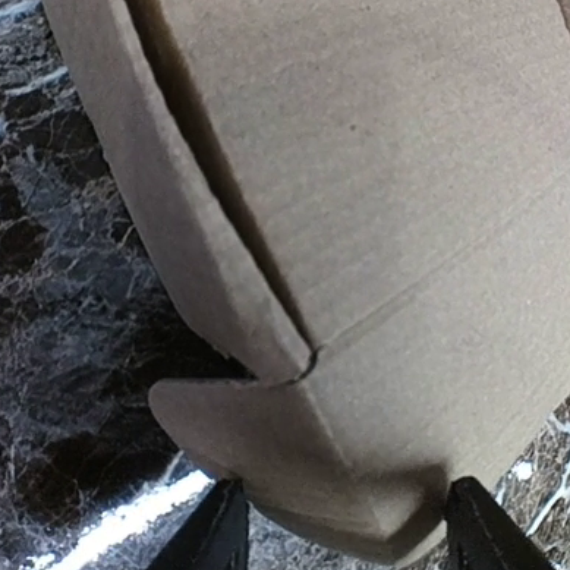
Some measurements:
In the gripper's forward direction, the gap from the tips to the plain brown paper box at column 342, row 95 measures 14 millimeters.
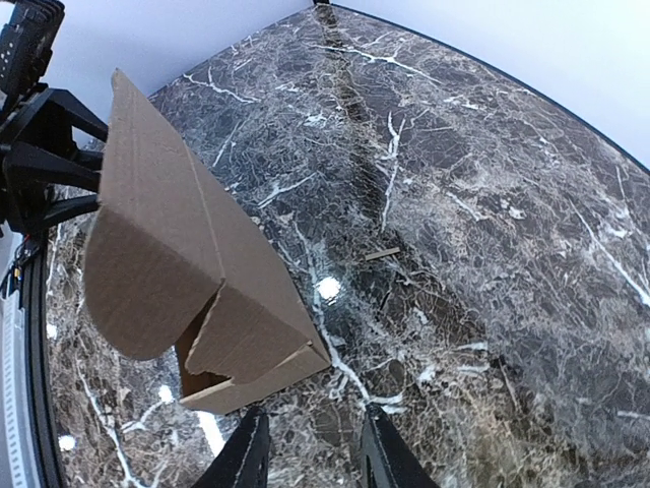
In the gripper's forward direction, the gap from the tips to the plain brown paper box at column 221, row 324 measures 67 millimeters.
